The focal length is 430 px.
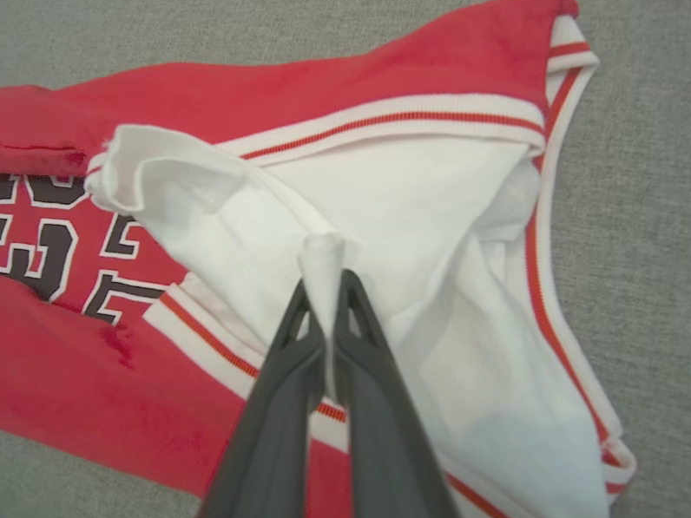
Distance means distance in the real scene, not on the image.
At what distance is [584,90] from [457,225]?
0.076 metres

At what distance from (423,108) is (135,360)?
136 mm

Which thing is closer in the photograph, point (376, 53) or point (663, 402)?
point (663, 402)

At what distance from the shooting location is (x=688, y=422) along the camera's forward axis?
0.122m

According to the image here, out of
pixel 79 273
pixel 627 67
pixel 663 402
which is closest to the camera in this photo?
pixel 663 402

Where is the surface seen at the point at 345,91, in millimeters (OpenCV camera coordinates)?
(0, -61, 154)

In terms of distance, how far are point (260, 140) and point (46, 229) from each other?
133mm

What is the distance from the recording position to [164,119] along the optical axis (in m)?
0.178

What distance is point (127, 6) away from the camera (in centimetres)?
23.6

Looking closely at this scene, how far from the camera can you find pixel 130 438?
156 mm

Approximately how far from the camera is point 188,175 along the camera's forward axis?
0.133m

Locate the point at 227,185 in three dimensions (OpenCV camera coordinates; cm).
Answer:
(-3.9, -2.4, 13.5)

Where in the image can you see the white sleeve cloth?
(325,252)

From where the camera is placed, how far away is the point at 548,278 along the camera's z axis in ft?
0.451

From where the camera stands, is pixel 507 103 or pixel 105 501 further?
pixel 105 501

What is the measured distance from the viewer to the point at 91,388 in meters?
0.161

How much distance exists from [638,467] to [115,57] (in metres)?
0.289

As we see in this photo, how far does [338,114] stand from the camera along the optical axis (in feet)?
0.490
